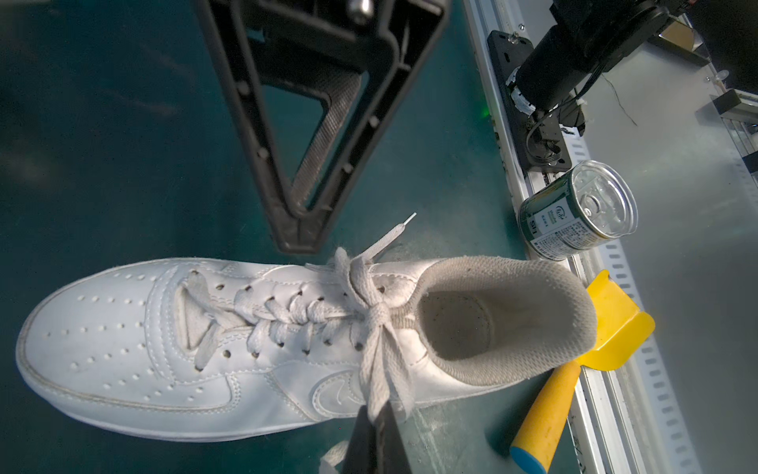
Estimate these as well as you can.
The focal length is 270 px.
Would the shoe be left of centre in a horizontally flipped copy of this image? No
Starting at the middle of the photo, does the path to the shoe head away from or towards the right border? Away from
